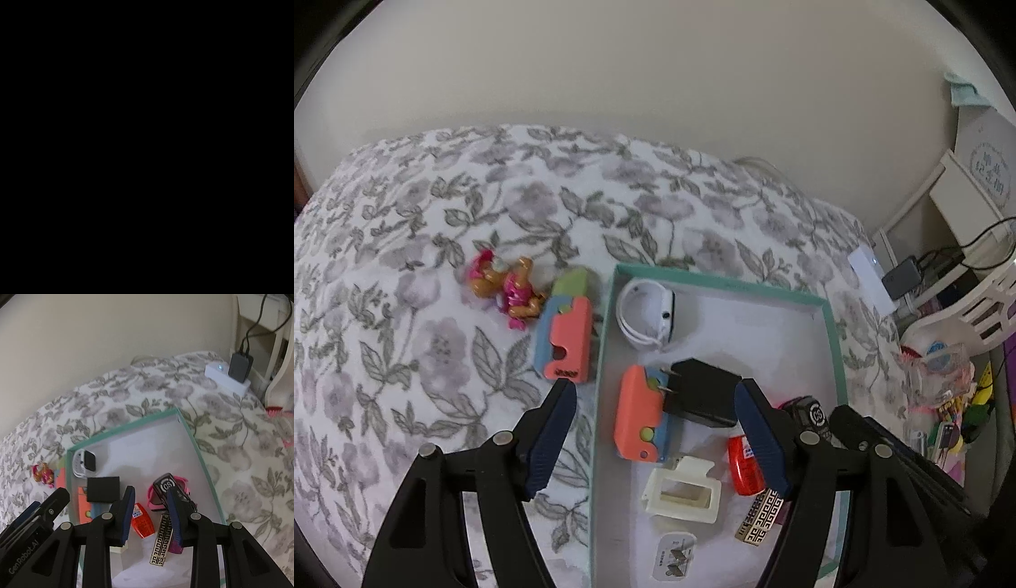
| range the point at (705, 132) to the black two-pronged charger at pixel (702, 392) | 40.8 centimeters |
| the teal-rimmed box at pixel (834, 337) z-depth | 24.8 centimeters |
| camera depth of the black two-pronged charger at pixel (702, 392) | 18.4 centimeters |
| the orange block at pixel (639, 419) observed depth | 18.4 centimeters |
